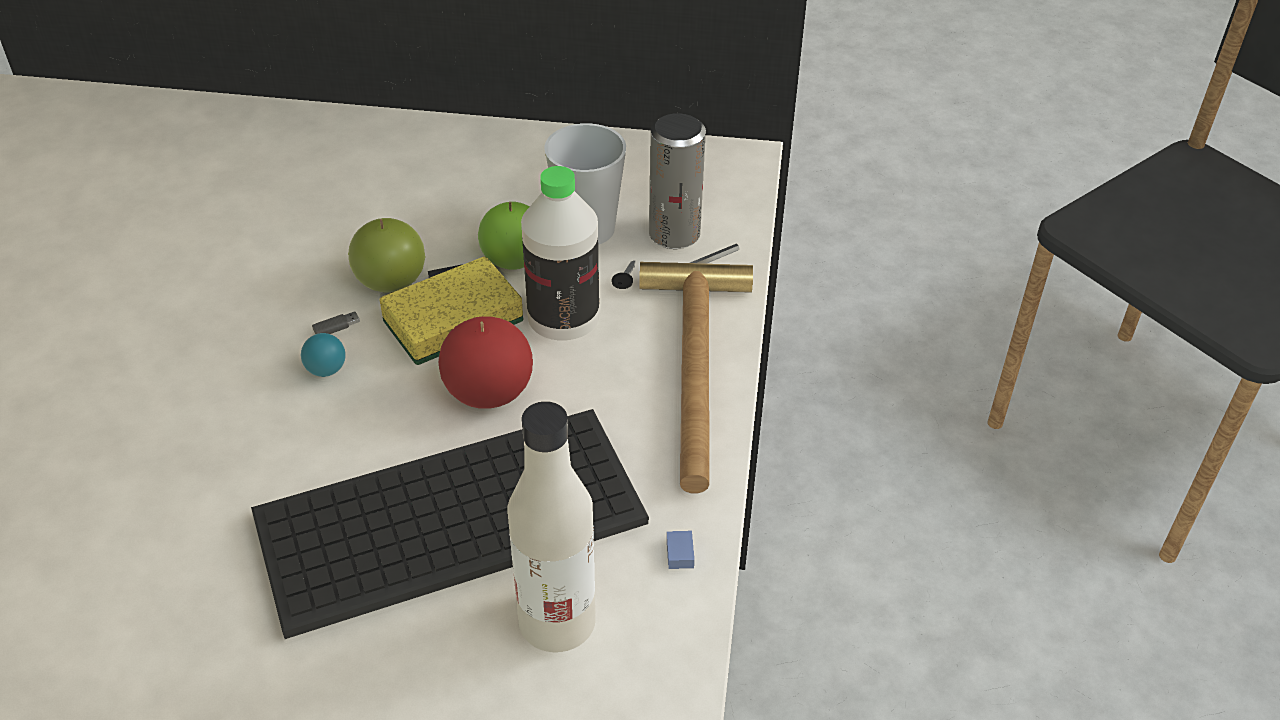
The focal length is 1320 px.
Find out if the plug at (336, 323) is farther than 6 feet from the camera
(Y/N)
N
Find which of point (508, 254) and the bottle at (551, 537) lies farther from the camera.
From the camera's viewpoint, the farther of point (508, 254) and the bottle at (551, 537) is point (508, 254).
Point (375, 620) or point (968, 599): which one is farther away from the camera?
Ranking point (375, 620) and point (968, 599) by depth, the farther comes out as point (968, 599).
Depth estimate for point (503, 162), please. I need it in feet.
Point (503, 162) sits 4.7 feet from the camera.
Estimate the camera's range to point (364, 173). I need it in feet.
The camera's distance to point (364, 173) comes out to 4.7 feet.
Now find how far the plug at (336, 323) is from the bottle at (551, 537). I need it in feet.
The Euclidean distance from the bottle at (551, 537) to the plug at (336, 323) measures 1.4 feet.
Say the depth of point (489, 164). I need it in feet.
The range from the camera to point (489, 164) is 4.7 feet.
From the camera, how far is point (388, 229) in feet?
The photo places point (388, 229) at a depth of 4.1 feet.
